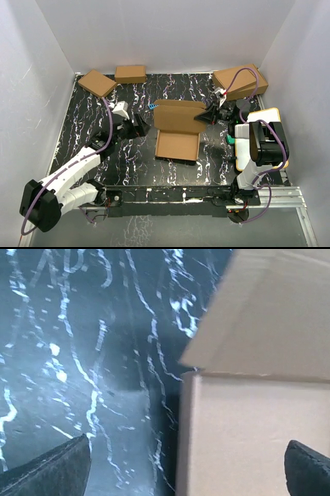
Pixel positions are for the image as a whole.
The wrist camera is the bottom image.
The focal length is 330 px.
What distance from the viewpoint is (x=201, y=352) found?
0.790 ft

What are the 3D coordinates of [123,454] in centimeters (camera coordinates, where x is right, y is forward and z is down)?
(-3.5, 28.2, 7.0)

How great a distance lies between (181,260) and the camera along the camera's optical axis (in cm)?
34.8

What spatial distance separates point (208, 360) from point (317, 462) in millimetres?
150

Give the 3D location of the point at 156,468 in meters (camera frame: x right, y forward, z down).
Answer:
(-0.008, 0.292, 0.086)

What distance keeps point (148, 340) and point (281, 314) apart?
0.130 metres

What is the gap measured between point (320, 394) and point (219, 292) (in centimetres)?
21.2

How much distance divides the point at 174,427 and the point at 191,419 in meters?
0.043

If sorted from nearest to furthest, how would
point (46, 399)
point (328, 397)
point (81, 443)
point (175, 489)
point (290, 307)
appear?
point (81, 443) → point (290, 307) → point (46, 399) → point (175, 489) → point (328, 397)

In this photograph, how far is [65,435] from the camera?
264 millimetres

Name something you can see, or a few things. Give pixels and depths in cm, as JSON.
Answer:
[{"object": "tray", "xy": [264, 441], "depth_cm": 32.5}, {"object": "lid", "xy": [323, 310], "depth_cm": 22.8}]

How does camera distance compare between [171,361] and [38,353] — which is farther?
[171,361]

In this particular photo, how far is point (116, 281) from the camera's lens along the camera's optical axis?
0.310m

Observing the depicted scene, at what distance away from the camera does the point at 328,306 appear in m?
0.226

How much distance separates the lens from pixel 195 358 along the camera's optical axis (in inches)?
9.63

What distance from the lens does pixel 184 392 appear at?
28.6 cm

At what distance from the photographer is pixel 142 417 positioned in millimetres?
296
